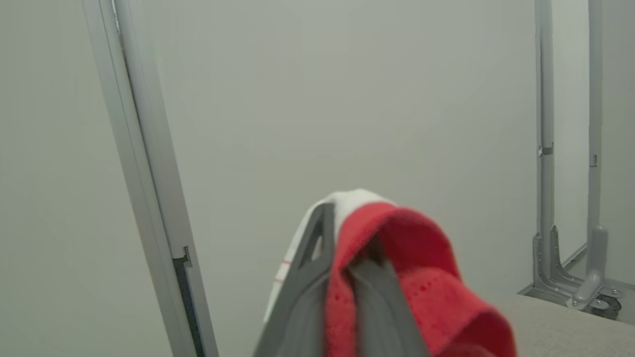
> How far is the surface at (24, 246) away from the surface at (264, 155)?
33.1 cm
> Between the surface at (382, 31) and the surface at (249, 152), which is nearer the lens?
The surface at (249, 152)
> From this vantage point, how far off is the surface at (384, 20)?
67.0 cm
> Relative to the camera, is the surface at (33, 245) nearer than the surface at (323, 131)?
Yep
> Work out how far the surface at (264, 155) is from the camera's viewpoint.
58.5 cm
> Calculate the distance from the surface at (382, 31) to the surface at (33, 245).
64.3 cm
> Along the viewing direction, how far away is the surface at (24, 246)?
43.9 cm
